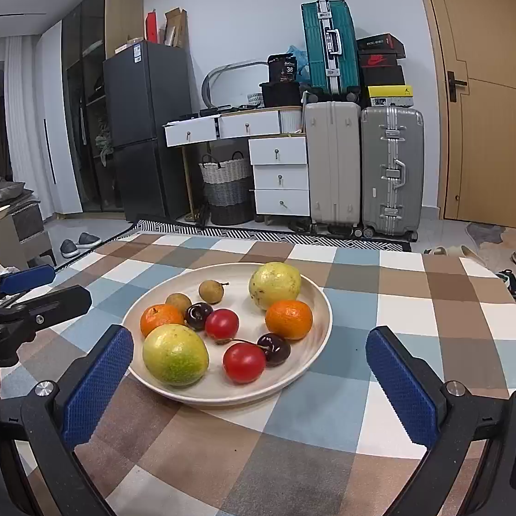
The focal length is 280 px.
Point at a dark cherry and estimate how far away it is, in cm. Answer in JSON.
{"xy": [276, 346], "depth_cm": 23.5}
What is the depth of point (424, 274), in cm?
34.7
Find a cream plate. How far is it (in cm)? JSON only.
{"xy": [214, 390], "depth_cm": 21.9}
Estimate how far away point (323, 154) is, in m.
1.614
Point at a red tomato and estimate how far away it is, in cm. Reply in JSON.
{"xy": [245, 361], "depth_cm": 21.6}
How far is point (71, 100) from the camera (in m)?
2.464
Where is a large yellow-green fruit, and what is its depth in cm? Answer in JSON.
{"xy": [273, 282], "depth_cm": 29.1}
